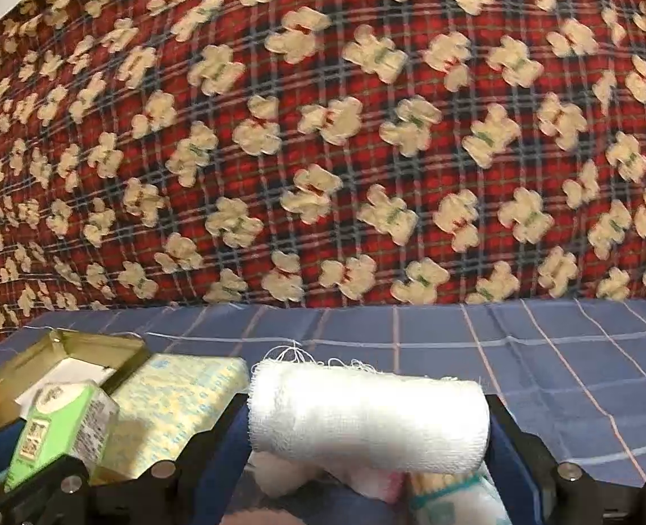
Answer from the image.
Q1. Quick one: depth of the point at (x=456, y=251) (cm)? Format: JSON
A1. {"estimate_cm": 43.5}

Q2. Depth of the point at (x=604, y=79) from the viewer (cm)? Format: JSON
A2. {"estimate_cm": 30.7}

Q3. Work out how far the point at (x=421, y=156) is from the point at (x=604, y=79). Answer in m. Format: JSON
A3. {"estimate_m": 0.299}

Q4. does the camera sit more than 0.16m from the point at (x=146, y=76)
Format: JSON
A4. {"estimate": true}

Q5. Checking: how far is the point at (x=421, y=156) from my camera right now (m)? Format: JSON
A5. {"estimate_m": 0.405}

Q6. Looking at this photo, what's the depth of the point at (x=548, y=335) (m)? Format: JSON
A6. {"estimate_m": 0.331}

